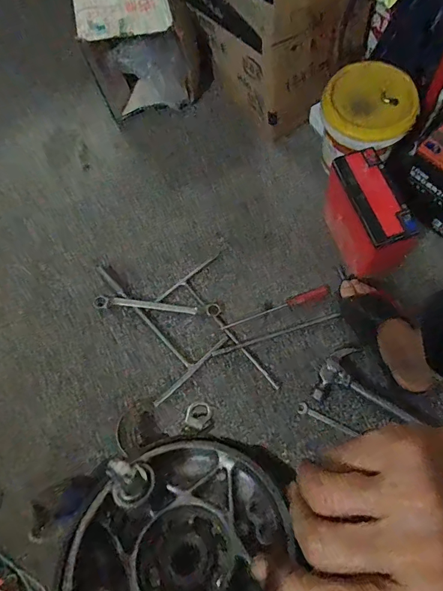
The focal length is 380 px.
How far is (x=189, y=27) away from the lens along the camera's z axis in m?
0.930

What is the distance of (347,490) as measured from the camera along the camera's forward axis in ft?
0.553

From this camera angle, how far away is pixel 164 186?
2.953 feet

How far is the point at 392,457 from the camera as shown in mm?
168

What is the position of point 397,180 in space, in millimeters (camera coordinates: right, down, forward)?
(357, -233, 756)

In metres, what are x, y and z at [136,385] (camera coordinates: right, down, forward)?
(-0.160, 0.171, 0.743)

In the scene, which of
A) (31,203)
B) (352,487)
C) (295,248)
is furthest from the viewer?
(31,203)

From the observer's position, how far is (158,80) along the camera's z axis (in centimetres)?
88.0

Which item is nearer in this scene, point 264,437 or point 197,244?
point 264,437

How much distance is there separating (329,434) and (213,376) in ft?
0.762

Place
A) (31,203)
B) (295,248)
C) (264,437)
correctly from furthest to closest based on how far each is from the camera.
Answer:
(31,203), (295,248), (264,437)

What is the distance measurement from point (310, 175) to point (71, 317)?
23.58 inches

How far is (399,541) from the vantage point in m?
0.153

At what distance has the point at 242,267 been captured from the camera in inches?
31.67

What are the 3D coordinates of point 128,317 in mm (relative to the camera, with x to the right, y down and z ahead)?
(-184, 44, 784)

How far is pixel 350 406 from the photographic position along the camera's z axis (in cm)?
66.5

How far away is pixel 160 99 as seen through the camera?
0.921 metres

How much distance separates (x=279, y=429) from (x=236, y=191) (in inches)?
20.64

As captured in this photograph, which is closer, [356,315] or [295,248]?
[356,315]

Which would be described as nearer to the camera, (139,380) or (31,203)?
(139,380)

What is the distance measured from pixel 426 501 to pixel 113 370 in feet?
2.222

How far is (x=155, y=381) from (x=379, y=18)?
852mm

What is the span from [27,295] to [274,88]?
67.2cm
